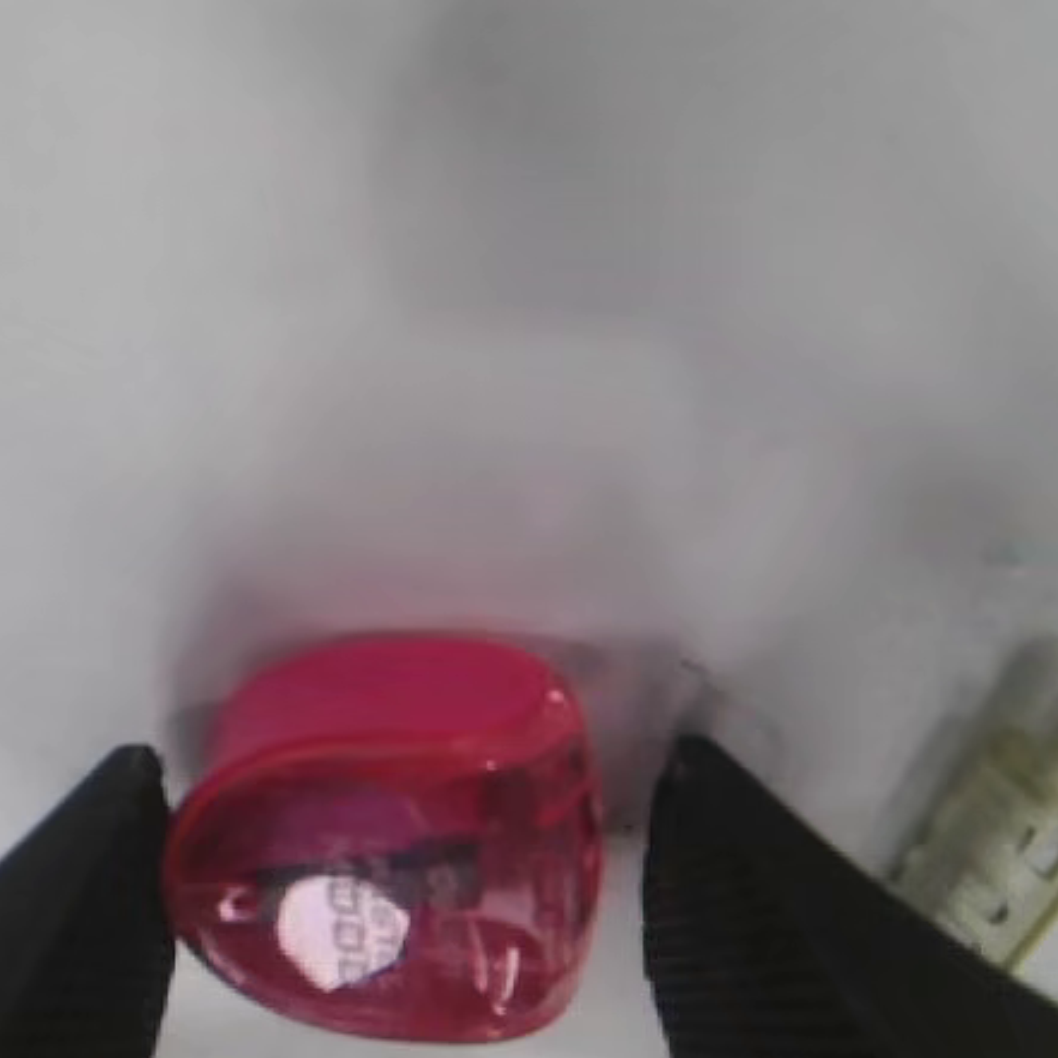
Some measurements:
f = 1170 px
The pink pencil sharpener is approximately 4.0 centimeters in width.
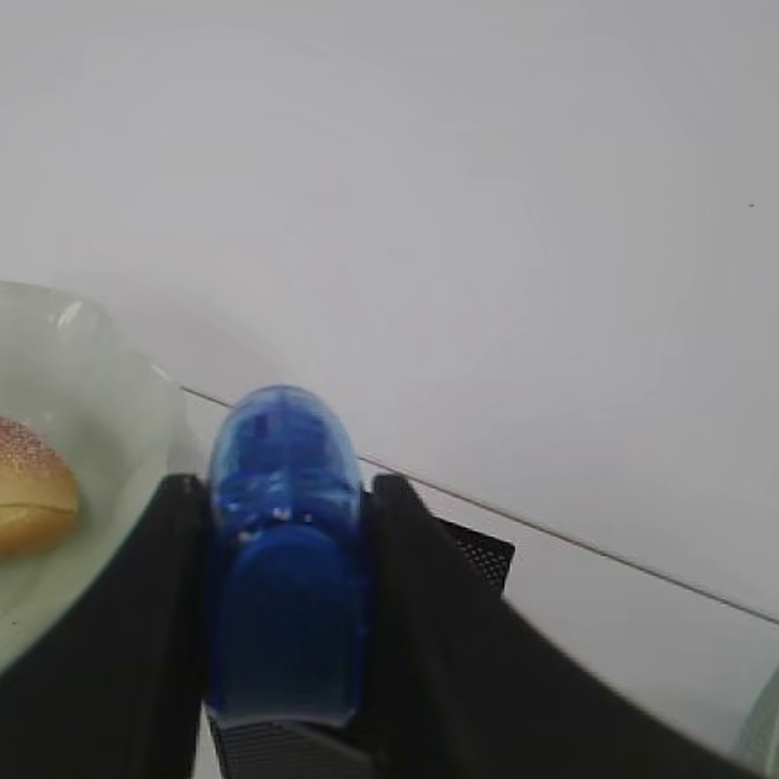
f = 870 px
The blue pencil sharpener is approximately 1.7 centimeters in width.
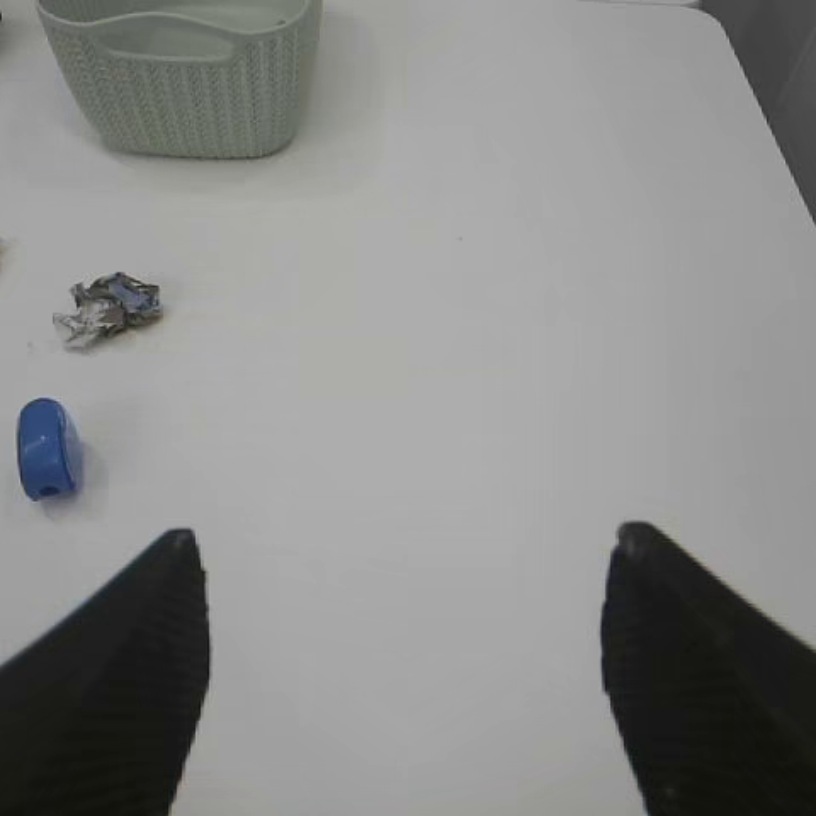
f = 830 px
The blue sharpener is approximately 2.8 centimeters in width.
